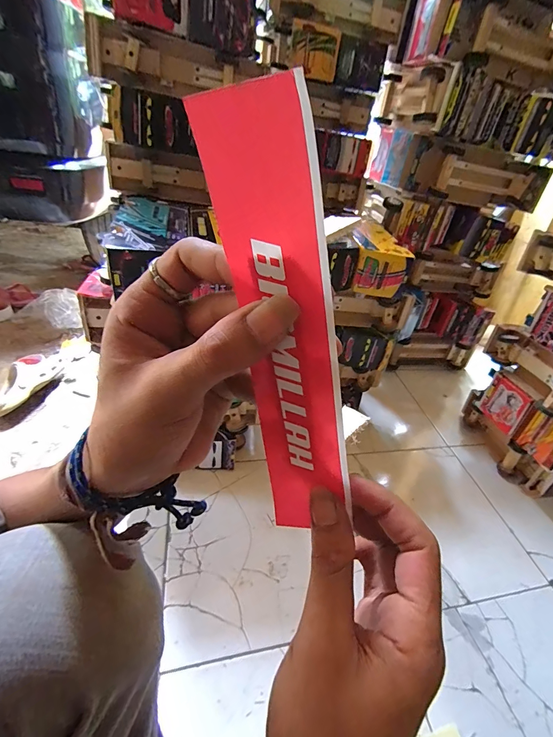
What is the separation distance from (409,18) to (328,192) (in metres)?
0.47

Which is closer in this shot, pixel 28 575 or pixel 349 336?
pixel 28 575

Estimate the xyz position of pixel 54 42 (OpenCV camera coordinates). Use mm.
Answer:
(-731, -1092, 1217)

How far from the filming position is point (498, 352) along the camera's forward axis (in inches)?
36.72

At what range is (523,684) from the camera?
1.954 ft

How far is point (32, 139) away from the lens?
42.26 inches

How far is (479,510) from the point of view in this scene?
0.88m

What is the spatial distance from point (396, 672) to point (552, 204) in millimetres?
1895

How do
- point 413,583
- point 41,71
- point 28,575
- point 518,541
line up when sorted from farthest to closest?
1. point 41,71
2. point 518,541
3. point 28,575
4. point 413,583

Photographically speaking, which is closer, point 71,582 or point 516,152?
point 71,582

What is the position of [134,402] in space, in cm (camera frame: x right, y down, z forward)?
(-5.9, 1.4, 15.8)

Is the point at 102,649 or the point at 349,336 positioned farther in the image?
the point at 349,336

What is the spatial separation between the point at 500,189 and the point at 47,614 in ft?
4.40

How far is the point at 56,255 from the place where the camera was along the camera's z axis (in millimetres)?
2050

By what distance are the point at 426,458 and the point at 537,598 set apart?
0.39 metres

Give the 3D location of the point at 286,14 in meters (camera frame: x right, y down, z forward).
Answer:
(0.029, -0.849, 0.826)

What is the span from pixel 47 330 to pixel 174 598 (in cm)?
107.5

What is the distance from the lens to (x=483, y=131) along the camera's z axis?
92.0cm

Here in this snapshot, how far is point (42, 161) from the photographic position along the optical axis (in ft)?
3.64

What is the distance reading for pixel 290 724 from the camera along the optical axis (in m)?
0.15

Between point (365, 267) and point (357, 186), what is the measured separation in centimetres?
45.8

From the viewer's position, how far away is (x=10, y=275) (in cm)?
165.4

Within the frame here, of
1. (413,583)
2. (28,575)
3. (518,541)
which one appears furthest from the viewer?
(518,541)
